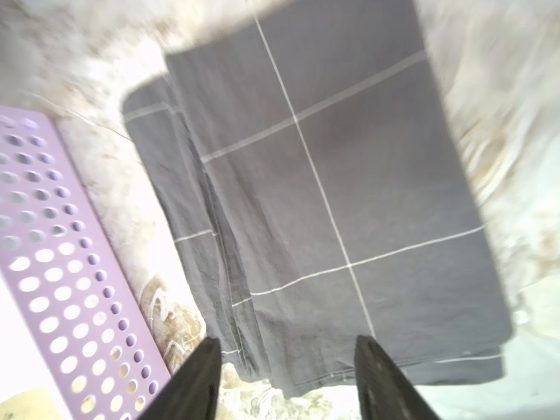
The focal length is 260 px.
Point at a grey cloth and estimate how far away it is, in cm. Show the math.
Position in the image: (288, 132)
Edge pixels: (178, 251), (459, 164)
Apparent size = sqrt((459 - 178)^2 + (251 - 164)^2) = 294 px
Physical size ≈ 22.0 cm
Distance from the camera = focal length * physical size / apparent size = 260 * 22.0 / 294 = 19.5 cm
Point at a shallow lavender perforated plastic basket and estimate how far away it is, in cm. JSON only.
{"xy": [10, 178], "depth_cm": 18.7}
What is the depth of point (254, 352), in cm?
21.9
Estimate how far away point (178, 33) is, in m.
0.19
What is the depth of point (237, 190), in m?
0.20
